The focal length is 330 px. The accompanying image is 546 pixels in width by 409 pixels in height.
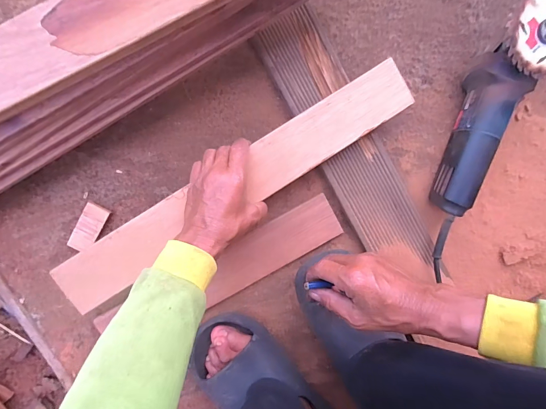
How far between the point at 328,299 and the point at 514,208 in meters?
0.360

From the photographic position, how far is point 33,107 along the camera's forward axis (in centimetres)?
31.8

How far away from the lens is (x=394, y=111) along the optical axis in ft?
1.366

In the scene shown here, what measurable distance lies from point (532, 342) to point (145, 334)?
0.302 metres

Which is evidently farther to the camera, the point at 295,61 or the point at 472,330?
the point at 295,61

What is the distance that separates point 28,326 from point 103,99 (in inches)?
13.02

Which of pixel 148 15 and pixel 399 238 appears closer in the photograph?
pixel 148 15

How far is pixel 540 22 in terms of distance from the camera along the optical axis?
38.2 cm

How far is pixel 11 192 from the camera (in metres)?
0.432

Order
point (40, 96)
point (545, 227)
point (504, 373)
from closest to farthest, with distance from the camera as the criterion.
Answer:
1. point (504, 373)
2. point (40, 96)
3. point (545, 227)

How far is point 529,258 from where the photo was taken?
511mm

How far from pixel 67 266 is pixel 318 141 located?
1.094ft

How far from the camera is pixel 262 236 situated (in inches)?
17.86

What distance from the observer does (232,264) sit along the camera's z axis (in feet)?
1.512

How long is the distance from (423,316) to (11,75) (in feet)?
1.416

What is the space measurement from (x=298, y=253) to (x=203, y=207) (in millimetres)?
172

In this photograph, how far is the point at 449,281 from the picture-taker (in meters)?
0.474

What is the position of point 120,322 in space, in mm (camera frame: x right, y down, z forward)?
(-129, 100, 278)

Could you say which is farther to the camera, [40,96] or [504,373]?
[40,96]

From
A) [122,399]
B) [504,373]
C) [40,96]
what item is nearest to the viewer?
[504,373]

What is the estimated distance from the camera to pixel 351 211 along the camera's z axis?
459 mm

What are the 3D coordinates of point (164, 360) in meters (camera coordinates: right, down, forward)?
(-0.086, 0.125, 0.262)

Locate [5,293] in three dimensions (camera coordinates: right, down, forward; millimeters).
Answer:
(-363, 122, 446)
